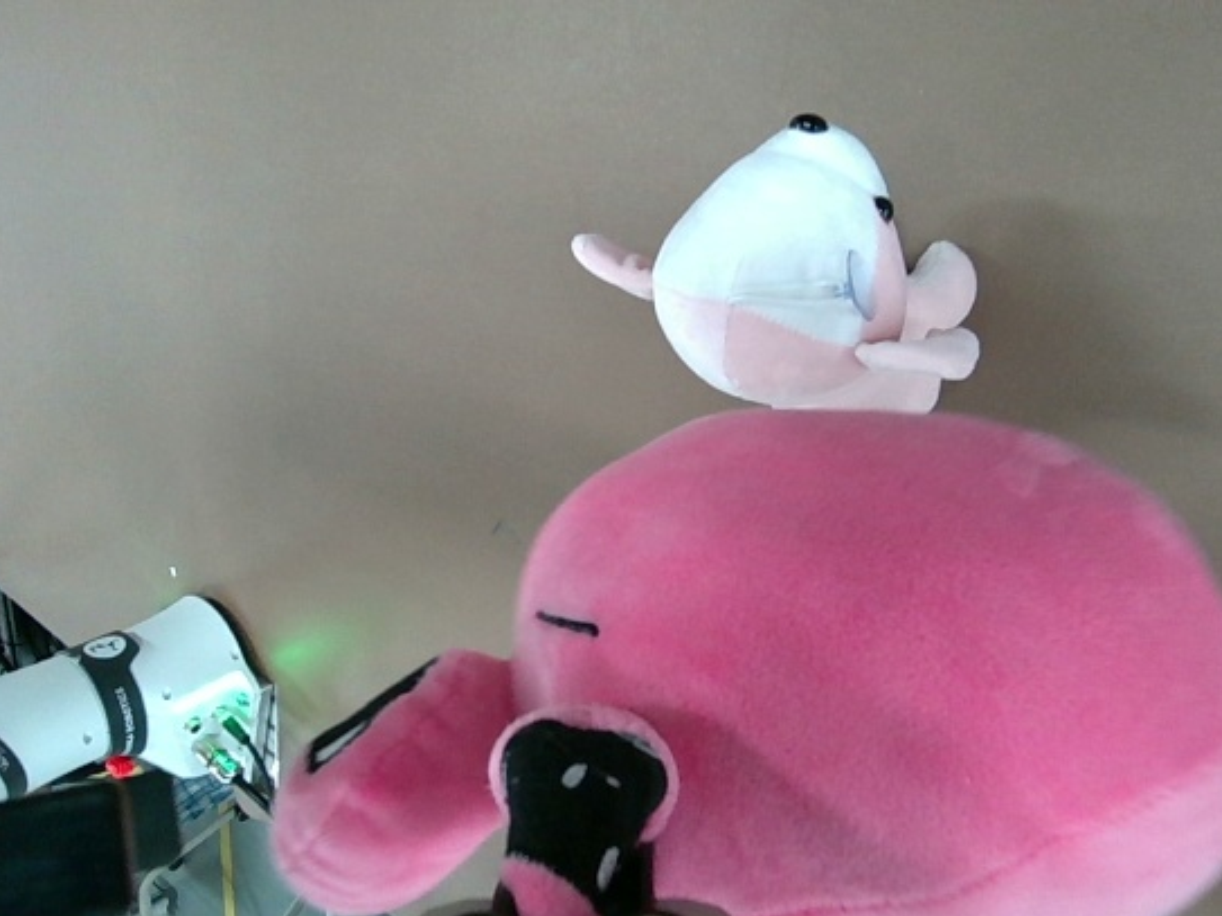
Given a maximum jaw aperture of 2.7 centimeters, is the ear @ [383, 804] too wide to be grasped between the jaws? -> yes
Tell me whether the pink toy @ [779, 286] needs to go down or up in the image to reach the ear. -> down
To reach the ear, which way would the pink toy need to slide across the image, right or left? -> left
